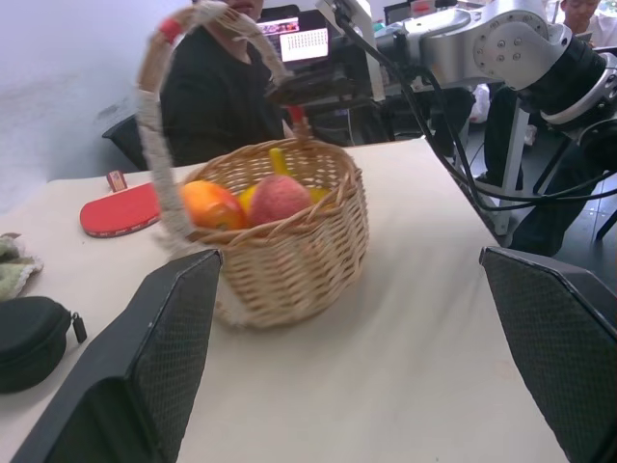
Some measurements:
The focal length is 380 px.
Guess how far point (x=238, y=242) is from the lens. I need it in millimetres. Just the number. 276
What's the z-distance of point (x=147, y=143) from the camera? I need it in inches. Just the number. 9.5
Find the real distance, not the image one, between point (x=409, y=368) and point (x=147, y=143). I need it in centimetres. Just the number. 25.2
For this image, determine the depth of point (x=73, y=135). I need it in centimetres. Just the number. 82.9
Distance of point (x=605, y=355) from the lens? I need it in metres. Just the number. 0.061
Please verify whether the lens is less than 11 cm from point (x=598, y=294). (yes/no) yes
